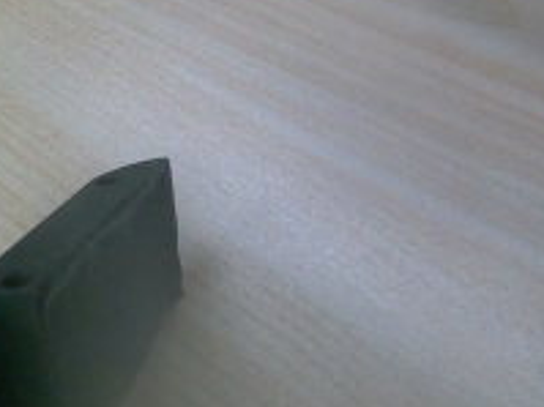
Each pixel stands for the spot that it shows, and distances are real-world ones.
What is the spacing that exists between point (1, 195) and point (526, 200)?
0.10 m

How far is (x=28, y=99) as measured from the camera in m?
0.13

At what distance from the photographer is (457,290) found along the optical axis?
0.10m

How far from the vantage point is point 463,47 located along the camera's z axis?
11.7cm

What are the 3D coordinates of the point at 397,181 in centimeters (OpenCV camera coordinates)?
(2.3, -0.4, 10.8)

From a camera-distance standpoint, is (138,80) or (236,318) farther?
(138,80)

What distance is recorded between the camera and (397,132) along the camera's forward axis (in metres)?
0.11

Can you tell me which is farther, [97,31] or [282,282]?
[97,31]

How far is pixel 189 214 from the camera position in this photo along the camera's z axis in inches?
4.39

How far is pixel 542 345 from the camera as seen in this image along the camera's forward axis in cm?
9.3

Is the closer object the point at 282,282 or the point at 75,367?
the point at 75,367

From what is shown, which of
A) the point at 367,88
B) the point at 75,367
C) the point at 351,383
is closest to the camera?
the point at 75,367

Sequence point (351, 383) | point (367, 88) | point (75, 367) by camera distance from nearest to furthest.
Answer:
point (75, 367)
point (351, 383)
point (367, 88)

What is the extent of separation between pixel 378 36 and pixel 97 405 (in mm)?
86

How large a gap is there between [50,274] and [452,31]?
9.2cm

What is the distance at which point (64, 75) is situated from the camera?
0.13 metres

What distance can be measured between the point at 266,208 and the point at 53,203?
0.04 metres

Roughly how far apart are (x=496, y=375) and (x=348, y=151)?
4.7 cm

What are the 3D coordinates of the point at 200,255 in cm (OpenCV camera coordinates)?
(-1.2, 0.9, 10.8)

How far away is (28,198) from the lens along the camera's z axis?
0.385 ft

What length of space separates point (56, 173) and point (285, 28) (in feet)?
0.17

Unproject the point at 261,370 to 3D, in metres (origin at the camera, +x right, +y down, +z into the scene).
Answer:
(-0.001, 0.026, 0.099)

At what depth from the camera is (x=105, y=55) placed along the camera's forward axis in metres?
0.13
